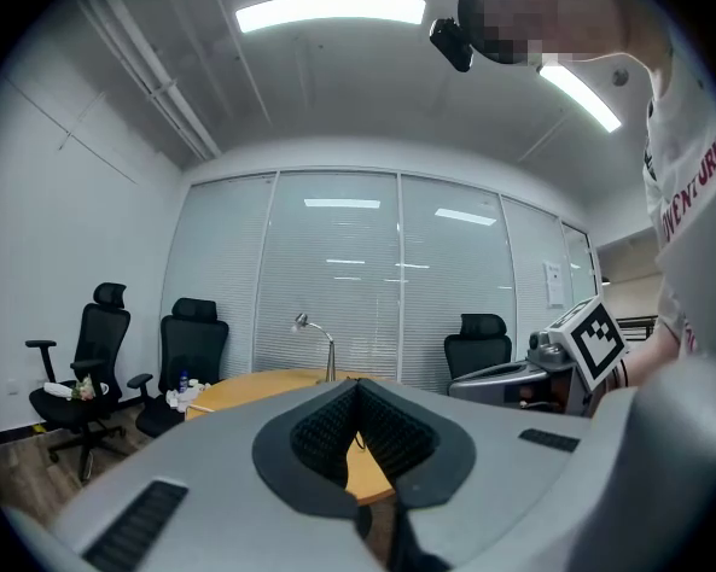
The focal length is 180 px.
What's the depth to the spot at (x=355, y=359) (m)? 1.22 meters
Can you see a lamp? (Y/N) Y
